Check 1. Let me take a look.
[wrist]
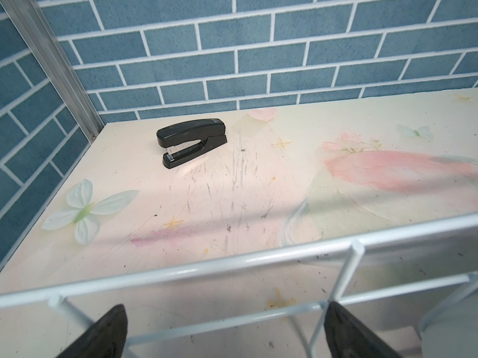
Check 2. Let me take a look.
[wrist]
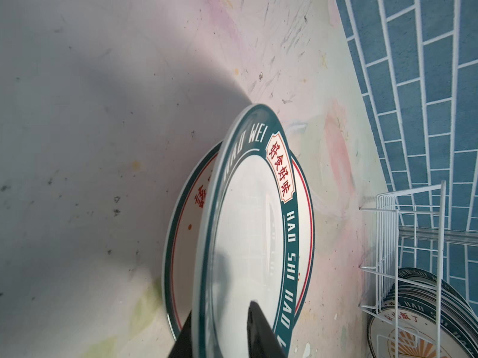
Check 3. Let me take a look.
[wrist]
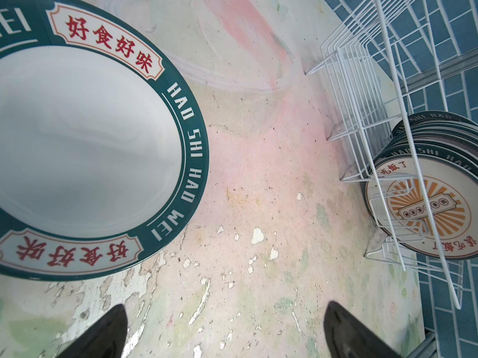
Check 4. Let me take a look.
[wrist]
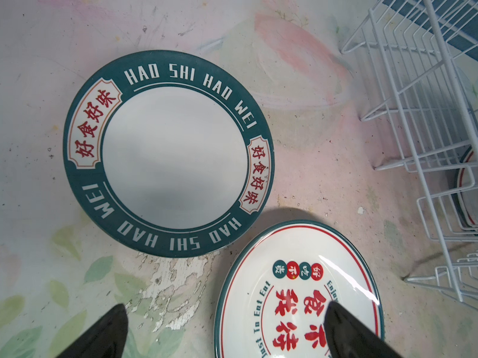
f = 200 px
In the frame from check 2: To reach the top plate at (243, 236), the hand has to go right.
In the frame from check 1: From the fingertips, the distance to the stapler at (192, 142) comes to 25 cm.
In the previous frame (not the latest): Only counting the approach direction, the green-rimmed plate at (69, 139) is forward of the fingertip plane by 9 cm.
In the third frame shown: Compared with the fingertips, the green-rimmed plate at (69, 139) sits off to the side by 11 cm left.
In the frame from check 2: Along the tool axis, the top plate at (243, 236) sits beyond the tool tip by 6 cm.
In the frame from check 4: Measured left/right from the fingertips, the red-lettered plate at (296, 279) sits 8 cm right.
